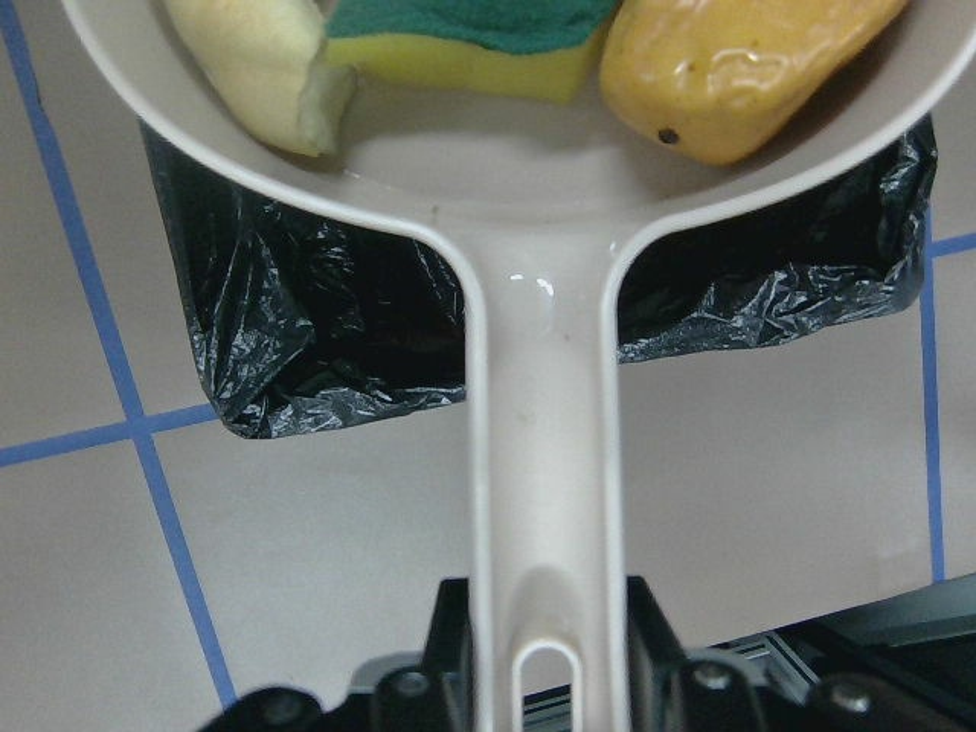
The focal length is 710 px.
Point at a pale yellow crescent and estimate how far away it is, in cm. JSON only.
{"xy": [258, 78], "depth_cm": 19.0}
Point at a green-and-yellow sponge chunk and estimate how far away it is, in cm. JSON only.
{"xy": [456, 38], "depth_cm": 18.4}
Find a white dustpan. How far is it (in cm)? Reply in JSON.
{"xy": [543, 443], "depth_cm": 14.6}
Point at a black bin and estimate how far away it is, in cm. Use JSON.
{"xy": [304, 334], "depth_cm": 29.3}
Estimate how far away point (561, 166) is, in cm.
20.4
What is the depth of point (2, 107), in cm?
34.2
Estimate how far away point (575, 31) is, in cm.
18.3
